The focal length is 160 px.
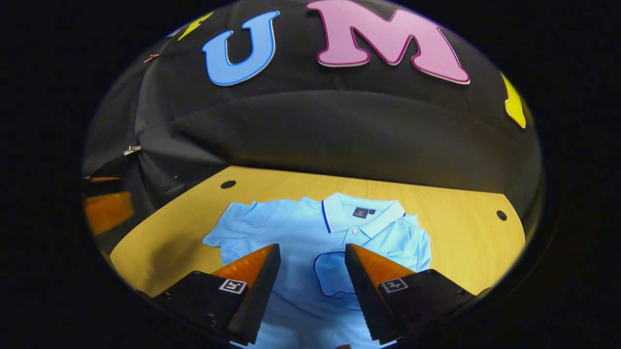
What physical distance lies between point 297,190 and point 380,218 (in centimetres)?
21.3

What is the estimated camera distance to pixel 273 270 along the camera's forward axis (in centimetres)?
11.0

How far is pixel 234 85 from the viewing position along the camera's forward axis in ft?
1.03

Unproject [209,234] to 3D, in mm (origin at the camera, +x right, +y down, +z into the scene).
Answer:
(-203, 128, 242)

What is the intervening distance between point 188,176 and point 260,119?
40.5 cm

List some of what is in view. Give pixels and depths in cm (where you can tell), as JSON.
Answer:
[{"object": "wooden table", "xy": [461, 232]}, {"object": "light blue polo shirt", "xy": [301, 237], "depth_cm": 24.0}]

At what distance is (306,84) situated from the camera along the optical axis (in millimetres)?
293

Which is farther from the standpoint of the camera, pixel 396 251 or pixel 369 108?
pixel 369 108

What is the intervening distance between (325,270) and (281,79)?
0.44m

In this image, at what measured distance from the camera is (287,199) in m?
0.35

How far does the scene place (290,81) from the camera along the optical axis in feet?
0.98

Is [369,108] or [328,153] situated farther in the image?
[328,153]

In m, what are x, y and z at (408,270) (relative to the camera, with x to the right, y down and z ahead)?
(0.070, 0.075, 0.075)

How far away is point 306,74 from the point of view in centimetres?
27.5

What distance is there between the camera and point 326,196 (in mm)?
355

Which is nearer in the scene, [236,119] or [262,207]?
[262,207]

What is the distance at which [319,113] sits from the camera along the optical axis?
338 mm

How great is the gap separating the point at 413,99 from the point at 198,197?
63.6 cm
